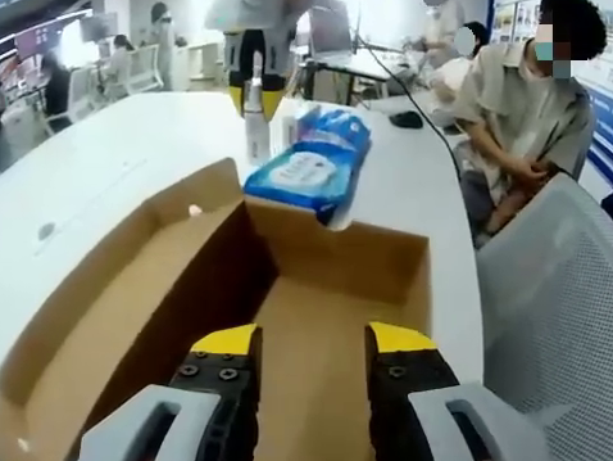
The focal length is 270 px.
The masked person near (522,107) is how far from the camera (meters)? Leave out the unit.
0.575
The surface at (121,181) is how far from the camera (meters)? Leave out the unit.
0.392
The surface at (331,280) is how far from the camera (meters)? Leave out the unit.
0.253
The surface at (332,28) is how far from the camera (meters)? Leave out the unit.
0.752
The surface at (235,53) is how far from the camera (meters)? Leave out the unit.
0.275
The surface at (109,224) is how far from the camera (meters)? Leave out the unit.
0.313
